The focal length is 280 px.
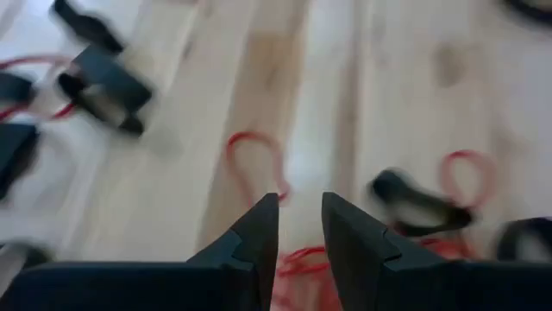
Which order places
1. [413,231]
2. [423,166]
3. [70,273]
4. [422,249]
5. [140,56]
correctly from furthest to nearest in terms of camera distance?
[140,56], [423,166], [413,231], [422,249], [70,273]

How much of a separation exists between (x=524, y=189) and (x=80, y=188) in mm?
274

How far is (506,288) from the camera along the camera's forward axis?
36 millimetres

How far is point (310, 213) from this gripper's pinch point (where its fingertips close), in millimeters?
59

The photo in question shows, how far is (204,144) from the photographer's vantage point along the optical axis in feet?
0.588

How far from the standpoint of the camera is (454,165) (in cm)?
17.8

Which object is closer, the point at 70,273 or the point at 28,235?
the point at 70,273

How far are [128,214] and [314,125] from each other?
12.7 centimetres

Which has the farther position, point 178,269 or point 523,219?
point 523,219

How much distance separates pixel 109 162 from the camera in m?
0.173

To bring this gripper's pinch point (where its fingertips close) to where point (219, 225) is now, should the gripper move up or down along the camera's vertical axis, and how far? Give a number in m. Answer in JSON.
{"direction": "down", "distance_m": 0.020}

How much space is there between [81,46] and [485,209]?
0.295m

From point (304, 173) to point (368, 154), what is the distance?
4.4 cm

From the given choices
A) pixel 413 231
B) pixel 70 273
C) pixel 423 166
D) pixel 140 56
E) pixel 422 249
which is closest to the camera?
pixel 70 273

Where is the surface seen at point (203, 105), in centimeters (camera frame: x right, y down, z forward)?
(-5.0, -3.5, 18.8)

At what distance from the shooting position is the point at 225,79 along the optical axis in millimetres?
196

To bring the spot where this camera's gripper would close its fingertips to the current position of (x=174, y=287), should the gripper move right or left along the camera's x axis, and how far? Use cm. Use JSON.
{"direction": "left", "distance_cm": 2.3}

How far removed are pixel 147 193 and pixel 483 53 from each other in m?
0.257

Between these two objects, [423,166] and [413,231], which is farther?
[423,166]

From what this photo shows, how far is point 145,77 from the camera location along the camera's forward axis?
7.68 inches

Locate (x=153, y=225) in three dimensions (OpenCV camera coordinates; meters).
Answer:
(-0.072, 0.039, 0.161)

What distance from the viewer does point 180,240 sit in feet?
0.522

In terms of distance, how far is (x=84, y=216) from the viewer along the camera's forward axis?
0.162 metres

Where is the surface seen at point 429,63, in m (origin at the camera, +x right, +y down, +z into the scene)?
(0.112, -0.069, 0.204)

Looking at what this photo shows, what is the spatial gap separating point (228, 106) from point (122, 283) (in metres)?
0.162

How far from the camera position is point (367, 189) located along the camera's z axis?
0.171 m

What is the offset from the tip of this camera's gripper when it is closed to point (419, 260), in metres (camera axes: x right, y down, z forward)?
(0.019, 0.002, -0.052)
